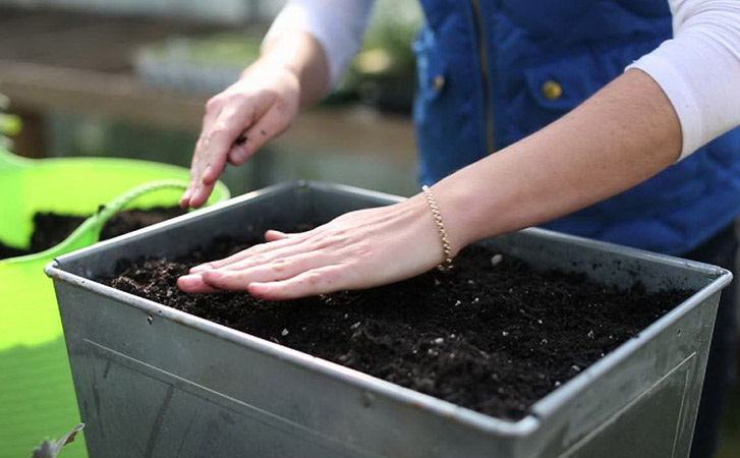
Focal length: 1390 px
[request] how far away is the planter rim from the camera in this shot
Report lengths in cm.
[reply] 78.5
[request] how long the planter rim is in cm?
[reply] 38.6
